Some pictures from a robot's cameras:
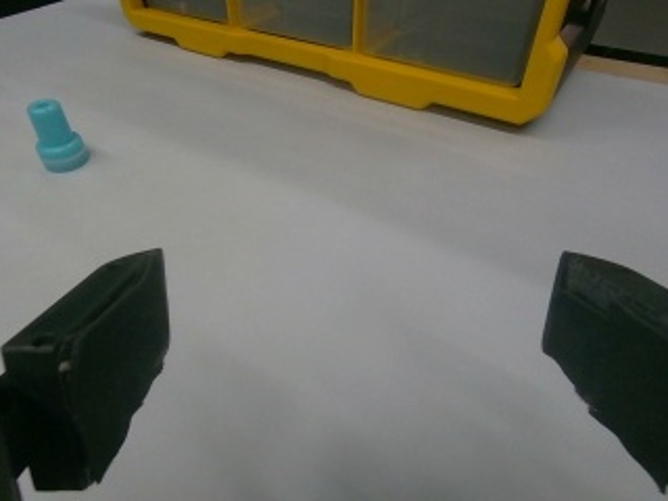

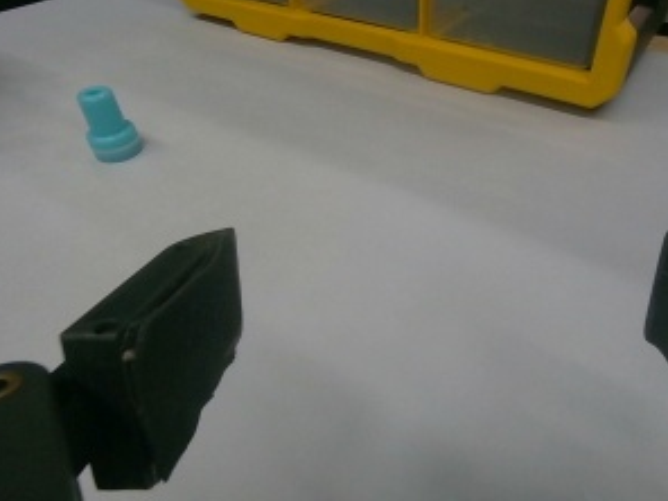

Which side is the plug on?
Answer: left
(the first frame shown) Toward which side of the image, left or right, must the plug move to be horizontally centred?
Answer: right
